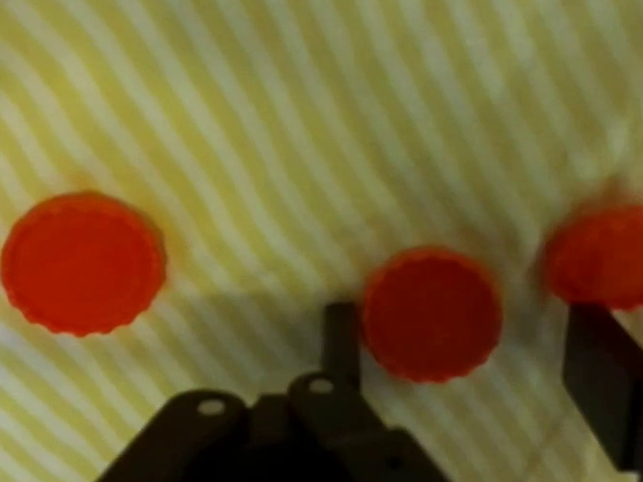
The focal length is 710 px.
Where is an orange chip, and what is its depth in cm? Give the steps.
Position in the image: (431, 319)
Opposite edges: (360, 314), (502, 314)
Size in pixels = 502 − 360 = 142 px
Physical size ≈ 3.2 cm
Distance from the camera = focal length × physical size ÷ size in pixels = 710 × 3.2 ÷ 142 = 16.0 cm
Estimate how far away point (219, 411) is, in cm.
11.6
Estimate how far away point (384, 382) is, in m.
0.17
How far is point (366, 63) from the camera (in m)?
0.14
